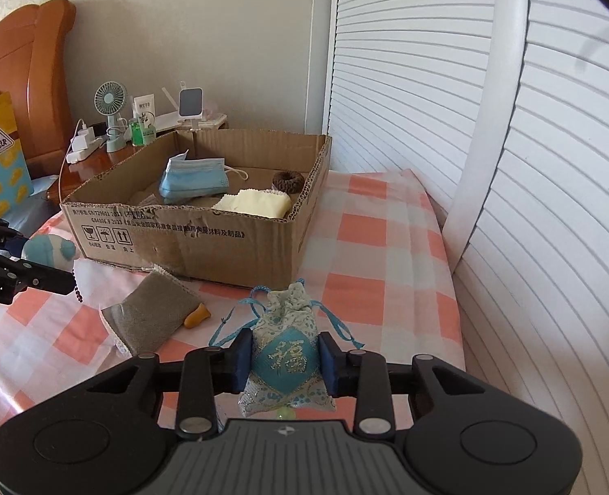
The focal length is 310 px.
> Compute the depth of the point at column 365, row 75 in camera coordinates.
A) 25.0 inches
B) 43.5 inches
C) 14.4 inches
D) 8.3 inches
A)
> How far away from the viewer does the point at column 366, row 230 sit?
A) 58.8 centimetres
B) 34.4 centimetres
B)
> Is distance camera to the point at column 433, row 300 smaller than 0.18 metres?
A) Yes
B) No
B)
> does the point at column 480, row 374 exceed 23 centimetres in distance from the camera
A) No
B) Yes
B)
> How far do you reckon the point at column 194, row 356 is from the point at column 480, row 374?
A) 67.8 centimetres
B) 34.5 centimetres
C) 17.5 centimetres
B)
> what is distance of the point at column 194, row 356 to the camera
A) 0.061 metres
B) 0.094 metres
B)
